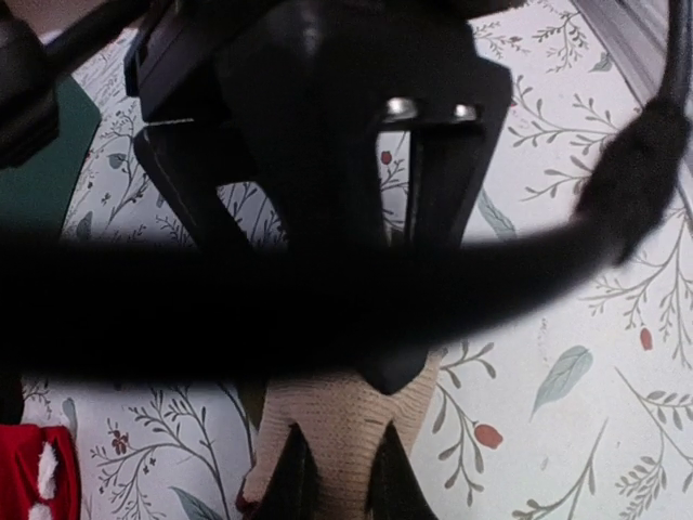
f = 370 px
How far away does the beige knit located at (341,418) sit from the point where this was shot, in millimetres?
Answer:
77 mm
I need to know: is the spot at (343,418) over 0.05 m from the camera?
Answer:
yes
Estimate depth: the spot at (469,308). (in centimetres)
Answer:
12.9 cm
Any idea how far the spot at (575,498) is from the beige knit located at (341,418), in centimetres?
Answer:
9.2 cm
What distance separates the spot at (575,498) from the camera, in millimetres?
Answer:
89 mm
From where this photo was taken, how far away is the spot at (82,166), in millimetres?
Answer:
262 mm
